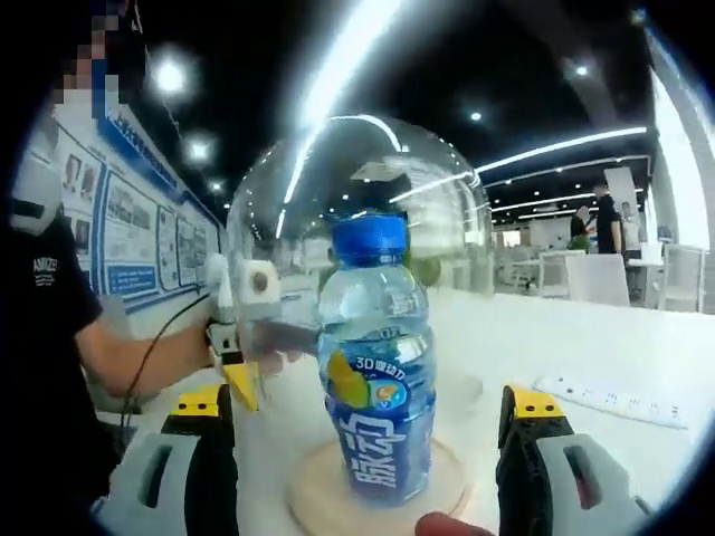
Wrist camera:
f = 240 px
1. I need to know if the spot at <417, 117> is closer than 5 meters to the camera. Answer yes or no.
Yes
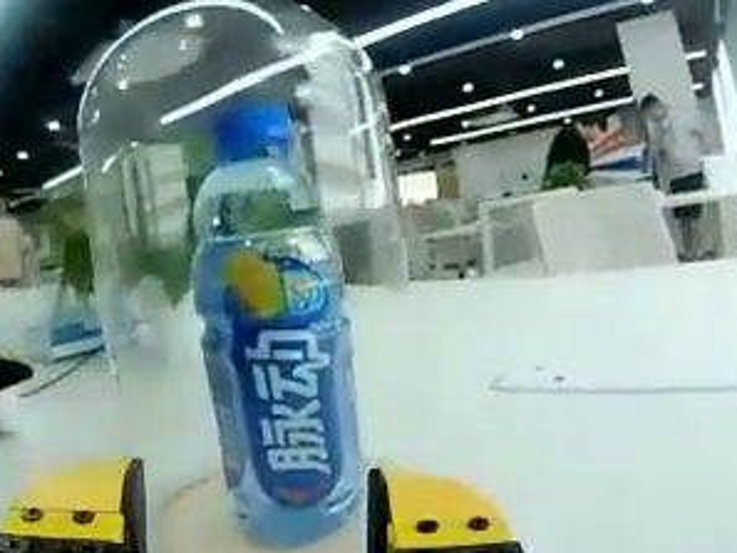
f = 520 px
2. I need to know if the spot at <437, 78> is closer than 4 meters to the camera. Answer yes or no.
No
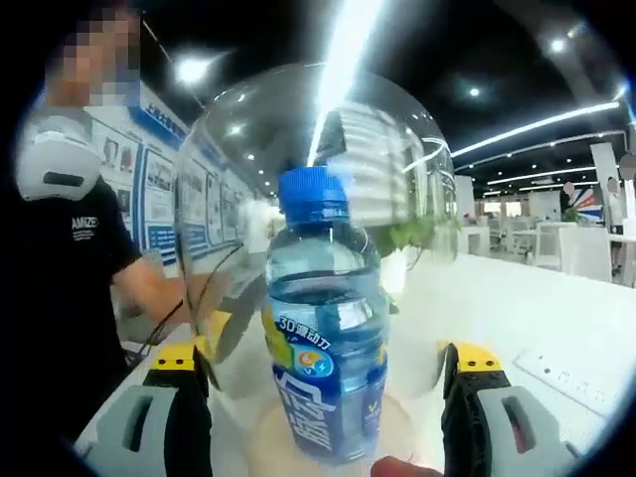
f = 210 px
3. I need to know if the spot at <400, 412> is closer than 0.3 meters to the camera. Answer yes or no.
Yes
